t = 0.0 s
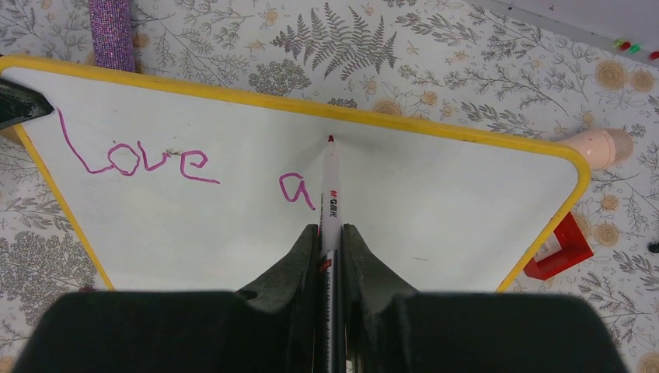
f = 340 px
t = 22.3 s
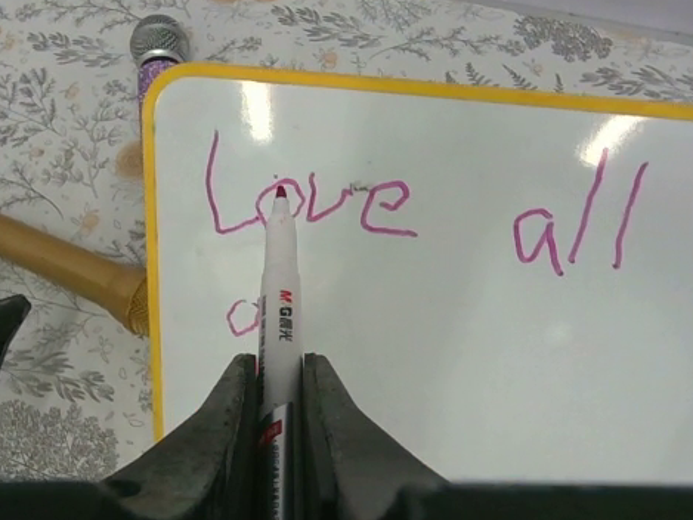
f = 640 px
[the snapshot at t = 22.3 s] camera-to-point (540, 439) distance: 32.1cm
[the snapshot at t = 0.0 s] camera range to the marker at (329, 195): 15.0cm
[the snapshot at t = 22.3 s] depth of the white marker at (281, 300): 14.8cm
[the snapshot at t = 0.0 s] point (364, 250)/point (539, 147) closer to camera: point (364, 250)
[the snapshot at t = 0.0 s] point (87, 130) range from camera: 20.8cm
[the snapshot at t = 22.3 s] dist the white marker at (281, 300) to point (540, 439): 22.0cm
